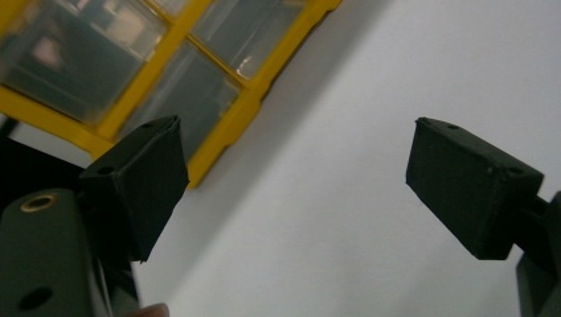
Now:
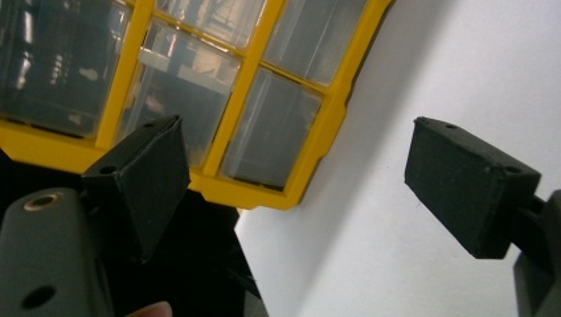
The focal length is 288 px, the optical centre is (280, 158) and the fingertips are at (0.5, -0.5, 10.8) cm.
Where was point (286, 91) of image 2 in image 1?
[207, 73]
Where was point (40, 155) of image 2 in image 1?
out of view
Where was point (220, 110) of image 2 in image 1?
[131, 72]
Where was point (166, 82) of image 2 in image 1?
[72, 23]
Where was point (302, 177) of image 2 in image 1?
[205, 160]
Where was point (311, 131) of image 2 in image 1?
[223, 118]
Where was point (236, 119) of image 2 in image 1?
[148, 85]
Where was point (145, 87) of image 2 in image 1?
[43, 19]
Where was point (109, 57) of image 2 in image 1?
out of view
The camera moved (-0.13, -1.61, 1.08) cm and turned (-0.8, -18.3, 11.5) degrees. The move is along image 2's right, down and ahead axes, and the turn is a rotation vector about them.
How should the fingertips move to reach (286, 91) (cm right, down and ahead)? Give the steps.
In image 1: (207, 73)
Lens distortion: small, but the point shifts too little to triangulate reliably
Estimated depth: about 28.4 cm
Right of the camera = (x - centre x) * depth / focal length = (286 - 280) * 28.4 / 288 = 0.6 cm
Down from the camera = (y - centre y) * depth / focal length = (91 - 158) * 28.4 / 288 = -6.6 cm
From the fingertips = (right, down, depth) - fingertips = (0.6, -6.6, 28.4) - (0.5, -0.5, 10.8) = (0.1, -6.1, 17.6) cm
Would closing now pinch that exact spot? no
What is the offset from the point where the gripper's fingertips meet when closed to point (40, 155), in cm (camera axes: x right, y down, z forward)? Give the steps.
In image 1: out of view, so can't triangulate
Estimated depth: about 22.3 cm
Right of the camera: about -18.8 cm
Down from the camera: about -0.3 cm
From the fingertips = (right, down, depth) - fingertips = (-18.8, -0.3, 22.3) - (0.5, -0.5, 10.8) = (-19.3, 0.2, 11.5) cm
Would closing now pinch that exact spot? no
